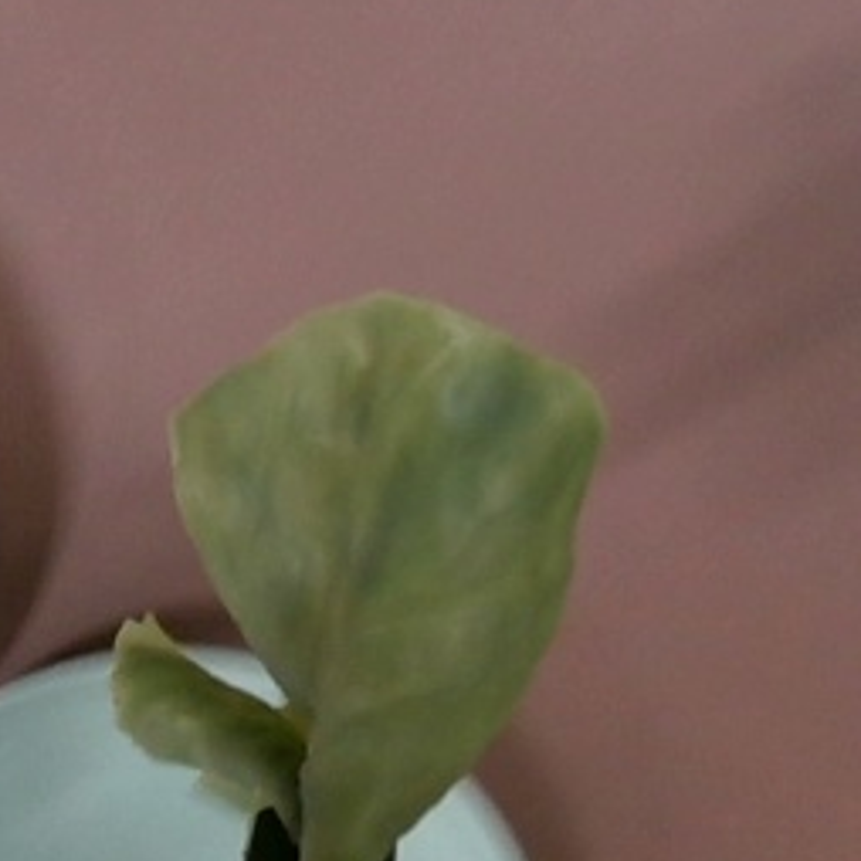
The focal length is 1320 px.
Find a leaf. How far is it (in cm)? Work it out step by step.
Position in the image: (194, 720)
Edges: (184, 761), (236, 690)
Apparent size = sqrt((236 - 184)^2 + (761 - 690)^2) = 88 px
Actual size ≈ 1.0 cm
Distance = focal length * actual size / apparent size = 1320 * 1.0 / 88 = 15.0 cm
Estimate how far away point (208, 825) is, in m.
0.368
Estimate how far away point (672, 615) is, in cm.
35.5
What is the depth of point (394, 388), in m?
0.141
